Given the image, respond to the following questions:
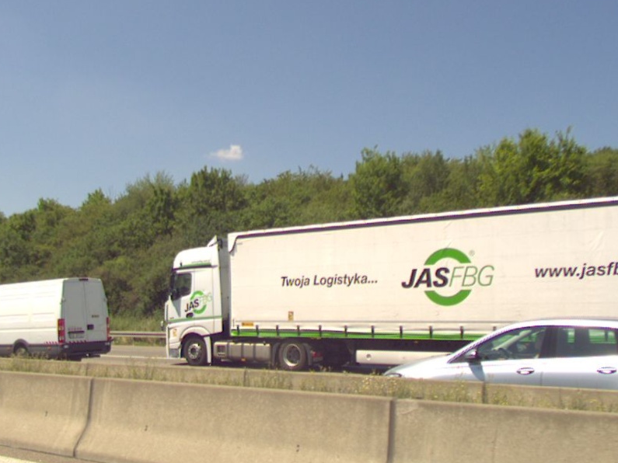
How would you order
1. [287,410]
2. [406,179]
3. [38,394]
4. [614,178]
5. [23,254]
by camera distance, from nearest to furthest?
[287,410] → [38,394] → [614,178] → [406,179] → [23,254]

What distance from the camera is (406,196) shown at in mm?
51404

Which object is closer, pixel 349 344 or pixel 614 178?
pixel 349 344

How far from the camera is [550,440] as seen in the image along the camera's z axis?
5283 mm

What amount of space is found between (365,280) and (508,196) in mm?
25303

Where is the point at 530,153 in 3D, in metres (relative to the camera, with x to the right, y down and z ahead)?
(11.35, -3.85, 43.13)

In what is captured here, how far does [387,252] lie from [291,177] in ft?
129

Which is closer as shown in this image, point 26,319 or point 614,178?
point 26,319

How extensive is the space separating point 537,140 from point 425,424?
4111 cm

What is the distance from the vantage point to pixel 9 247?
61.6 metres

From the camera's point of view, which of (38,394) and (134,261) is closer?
(38,394)

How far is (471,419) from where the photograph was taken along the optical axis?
5.59 m

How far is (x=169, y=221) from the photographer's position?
193ft

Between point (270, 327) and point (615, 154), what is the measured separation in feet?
94.3

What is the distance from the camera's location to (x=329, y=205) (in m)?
53.2

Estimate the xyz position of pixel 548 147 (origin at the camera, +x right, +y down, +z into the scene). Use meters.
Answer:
(12.55, -4.27, 44.24)

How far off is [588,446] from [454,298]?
1392cm

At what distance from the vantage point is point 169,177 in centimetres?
6782

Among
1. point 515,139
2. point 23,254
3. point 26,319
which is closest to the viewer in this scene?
point 26,319

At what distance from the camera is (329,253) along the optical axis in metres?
21.0

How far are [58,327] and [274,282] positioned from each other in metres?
6.32

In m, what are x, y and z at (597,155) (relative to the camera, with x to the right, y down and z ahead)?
(15.12, -3.80, 44.50)

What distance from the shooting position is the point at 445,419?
571 cm
